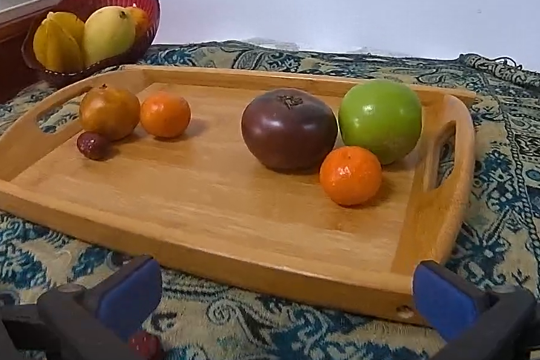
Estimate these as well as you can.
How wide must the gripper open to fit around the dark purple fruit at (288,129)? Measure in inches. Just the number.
2.5
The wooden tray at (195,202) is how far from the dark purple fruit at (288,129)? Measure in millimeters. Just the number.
77
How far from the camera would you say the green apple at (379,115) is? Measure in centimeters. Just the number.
28.4
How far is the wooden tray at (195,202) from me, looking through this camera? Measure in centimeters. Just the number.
28.5
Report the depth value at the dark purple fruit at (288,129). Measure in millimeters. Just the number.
291
